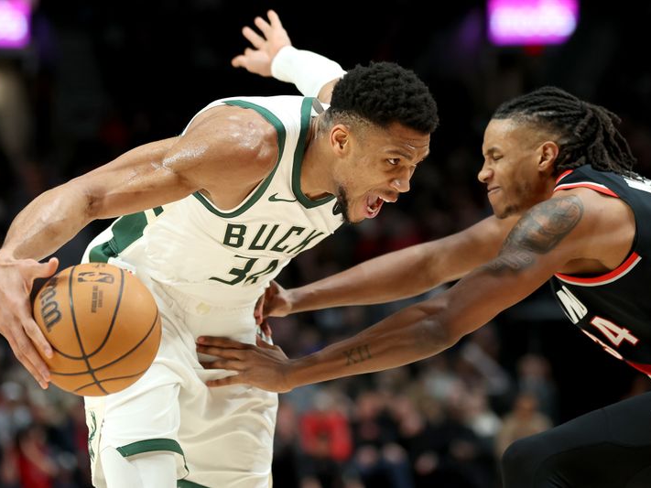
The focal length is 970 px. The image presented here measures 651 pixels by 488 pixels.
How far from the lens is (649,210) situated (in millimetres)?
3434

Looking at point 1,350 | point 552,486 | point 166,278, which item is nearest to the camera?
point 552,486

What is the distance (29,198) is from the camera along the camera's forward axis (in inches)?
465

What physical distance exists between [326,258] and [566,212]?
8.58 m

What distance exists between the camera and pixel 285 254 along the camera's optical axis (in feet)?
13.2

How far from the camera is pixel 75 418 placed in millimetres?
9066

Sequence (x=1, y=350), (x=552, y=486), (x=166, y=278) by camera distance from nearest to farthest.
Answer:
(x=552, y=486) < (x=166, y=278) < (x=1, y=350)

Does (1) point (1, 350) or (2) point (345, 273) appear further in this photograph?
(1) point (1, 350)

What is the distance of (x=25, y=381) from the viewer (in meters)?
9.39

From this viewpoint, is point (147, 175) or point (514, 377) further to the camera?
point (514, 377)

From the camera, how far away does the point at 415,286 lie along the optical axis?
14.8 feet

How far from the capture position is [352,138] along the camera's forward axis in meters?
3.77

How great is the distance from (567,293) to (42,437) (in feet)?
20.7

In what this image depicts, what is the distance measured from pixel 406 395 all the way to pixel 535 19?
624cm

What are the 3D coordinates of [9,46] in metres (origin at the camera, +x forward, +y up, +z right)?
(12.87, 2.61, -4.17)

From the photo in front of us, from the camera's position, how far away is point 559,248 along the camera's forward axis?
3.35 meters

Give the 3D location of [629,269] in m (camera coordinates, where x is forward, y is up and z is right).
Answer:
(3.39, -0.09, 1.06)

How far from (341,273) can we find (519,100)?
3.92ft

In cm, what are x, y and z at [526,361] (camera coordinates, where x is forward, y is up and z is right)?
(1070, -129, 221)

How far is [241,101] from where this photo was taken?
378cm

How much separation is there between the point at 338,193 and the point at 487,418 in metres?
6.71

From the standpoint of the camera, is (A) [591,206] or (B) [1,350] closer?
(A) [591,206]

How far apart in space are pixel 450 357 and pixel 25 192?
550cm
